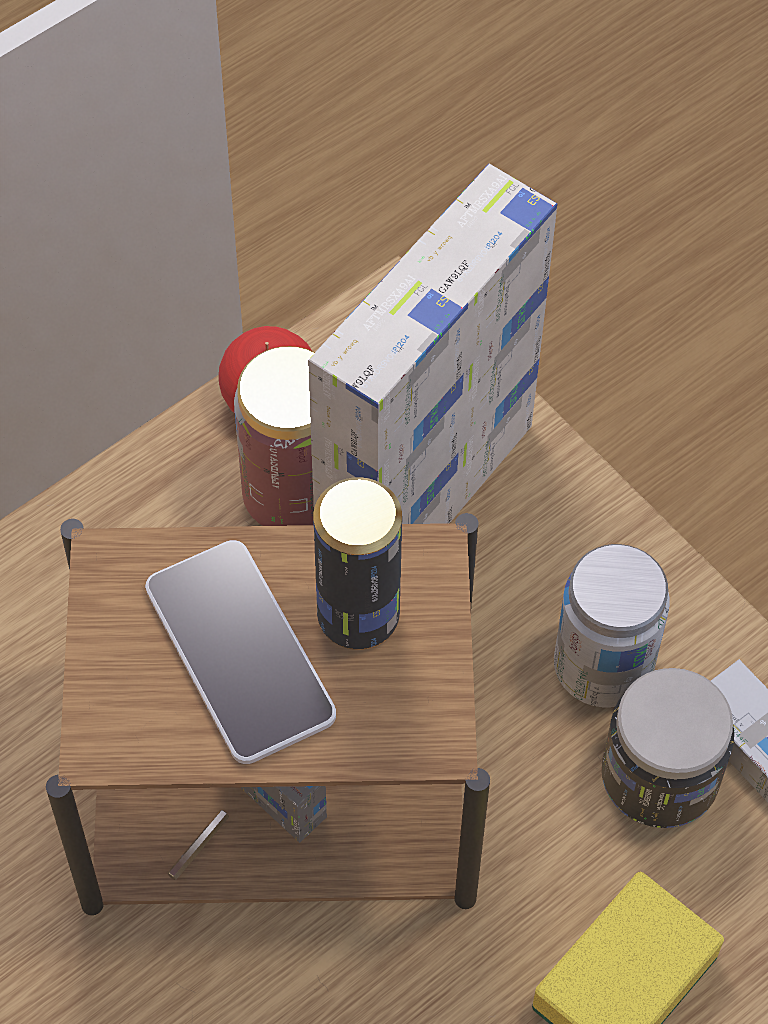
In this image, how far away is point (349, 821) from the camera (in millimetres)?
1651

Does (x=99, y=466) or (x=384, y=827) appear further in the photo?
(x=99, y=466)

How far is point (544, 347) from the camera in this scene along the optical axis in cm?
275.3

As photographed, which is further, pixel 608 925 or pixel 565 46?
pixel 565 46

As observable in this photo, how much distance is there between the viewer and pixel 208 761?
1453 mm

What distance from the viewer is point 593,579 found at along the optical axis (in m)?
1.614

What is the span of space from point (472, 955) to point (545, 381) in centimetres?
121.8

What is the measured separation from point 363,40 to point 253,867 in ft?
5.252

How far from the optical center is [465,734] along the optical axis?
146.3cm

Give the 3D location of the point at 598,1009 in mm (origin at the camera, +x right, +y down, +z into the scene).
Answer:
(142, 330, 1550)

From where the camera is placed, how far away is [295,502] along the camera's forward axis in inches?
67.92

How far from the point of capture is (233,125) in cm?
291.6

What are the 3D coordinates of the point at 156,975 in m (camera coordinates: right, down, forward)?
(-0.156, 0.318, 1.600)

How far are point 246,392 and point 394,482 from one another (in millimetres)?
132

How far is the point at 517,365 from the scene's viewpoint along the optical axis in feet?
5.585

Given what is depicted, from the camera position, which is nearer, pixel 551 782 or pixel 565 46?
pixel 551 782

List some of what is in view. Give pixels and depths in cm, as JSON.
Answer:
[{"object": "jar", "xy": [610, 623], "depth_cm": 159.7}]

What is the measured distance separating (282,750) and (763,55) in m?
1.775
